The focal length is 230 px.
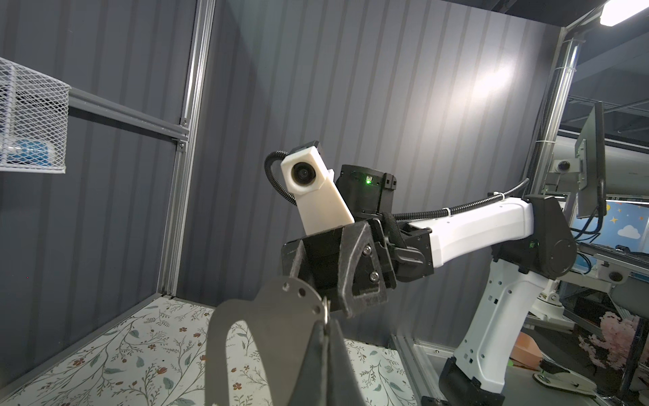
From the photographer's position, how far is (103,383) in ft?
1.320

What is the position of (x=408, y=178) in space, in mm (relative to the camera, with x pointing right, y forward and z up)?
(250, 684, 68)

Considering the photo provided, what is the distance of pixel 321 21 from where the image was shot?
2.153 feet

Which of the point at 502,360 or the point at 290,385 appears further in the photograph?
the point at 502,360

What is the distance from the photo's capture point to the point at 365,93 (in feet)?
2.192

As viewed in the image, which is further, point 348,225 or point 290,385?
point 348,225

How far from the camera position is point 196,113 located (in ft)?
2.235

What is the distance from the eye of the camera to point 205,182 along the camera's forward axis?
2.323ft

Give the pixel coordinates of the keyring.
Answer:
(270, 317)

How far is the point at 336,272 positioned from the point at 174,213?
0.678m

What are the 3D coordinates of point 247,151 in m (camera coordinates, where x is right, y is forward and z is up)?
(-0.234, 0.694, 0.148)

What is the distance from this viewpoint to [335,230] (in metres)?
0.208

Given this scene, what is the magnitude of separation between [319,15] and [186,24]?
36.6 centimetres

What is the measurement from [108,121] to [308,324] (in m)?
0.592

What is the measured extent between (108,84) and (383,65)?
0.653m

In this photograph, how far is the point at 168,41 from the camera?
57.2 cm

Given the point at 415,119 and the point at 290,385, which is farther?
the point at 415,119

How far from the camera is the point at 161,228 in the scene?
67.8 centimetres
